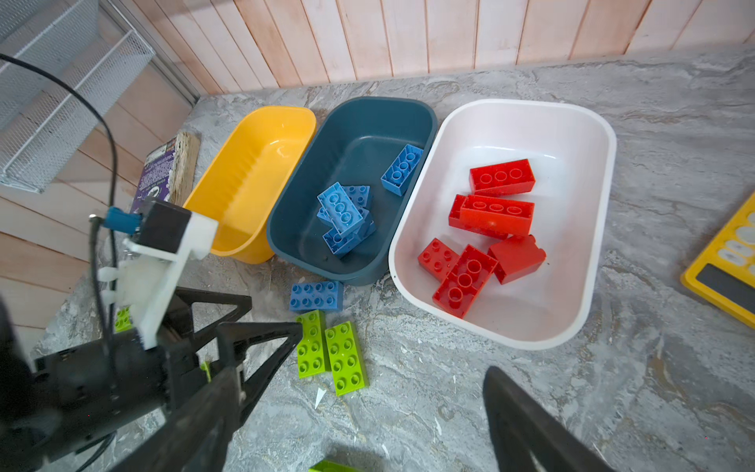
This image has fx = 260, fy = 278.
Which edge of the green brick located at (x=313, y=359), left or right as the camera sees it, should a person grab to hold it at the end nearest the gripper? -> Right
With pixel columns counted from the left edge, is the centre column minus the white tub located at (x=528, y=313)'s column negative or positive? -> Negative
